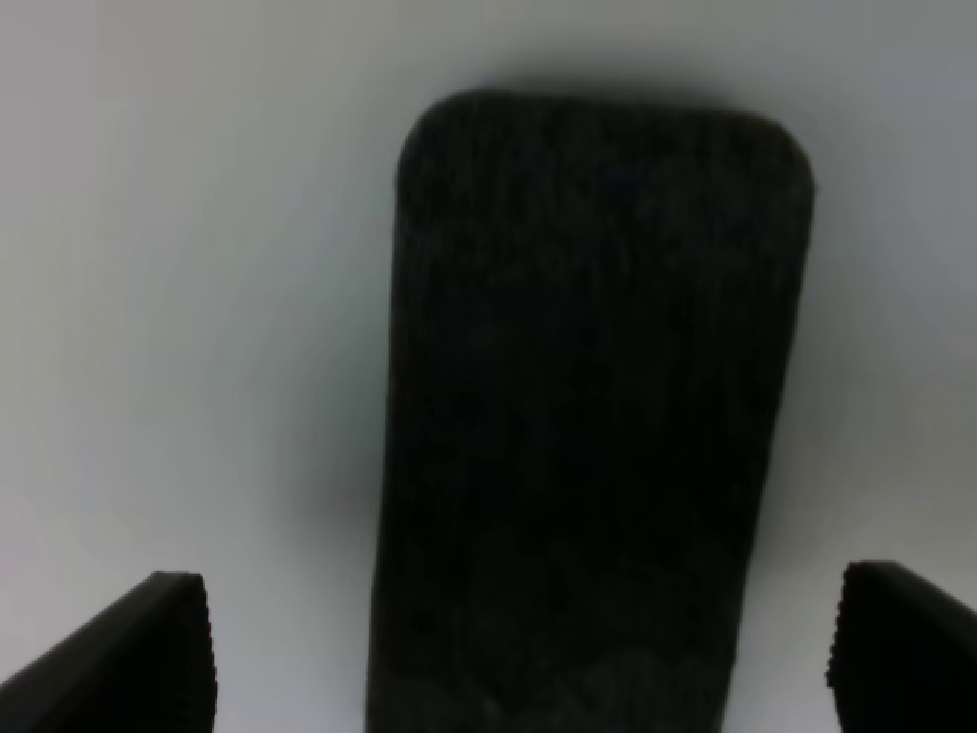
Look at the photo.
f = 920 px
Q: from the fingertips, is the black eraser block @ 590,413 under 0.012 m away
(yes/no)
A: No
